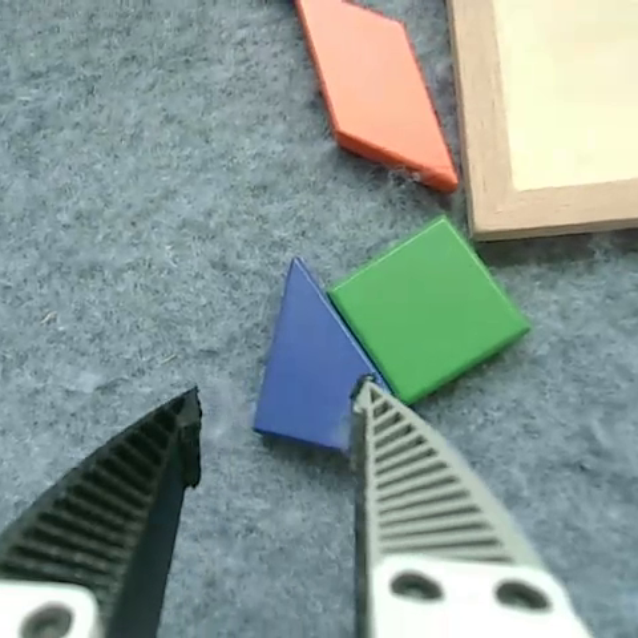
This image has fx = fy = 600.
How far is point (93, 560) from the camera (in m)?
0.084
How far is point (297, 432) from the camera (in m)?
0.147
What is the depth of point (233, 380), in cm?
16.4
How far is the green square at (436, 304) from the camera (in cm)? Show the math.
Real size ~ 3.4 cm
Edges: (367, 351), (487, 271)
Size in pixels = sqrt((487 - 367)**2 + (351 - 271)**2) = 144 px
Depth = focal length * real size / size in pixels = 600 * 3.4 / 144 = 14.2 cm
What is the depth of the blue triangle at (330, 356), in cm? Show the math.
Real size ~ 2.6 cm
Edges: (272, 343), (373, 367)
Size in pixels = sqrt((373 - 272)**2 + (367 - 343)**2) = 104 px
Depth = focal length * real size / size in pixels = 600 * 2.6 / 104 = 15.0 cm
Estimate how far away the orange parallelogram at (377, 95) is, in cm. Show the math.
Real size ~ 2.5 cm
Edges: (329, 112), (423, 79)
Size in pixels = sqrt((423 - 329)**2 + (112 - 79)**2) = 100 px
Depth = focal length * real size / size in pixels = 600 * 2.5 / 100 = 15.0 cm
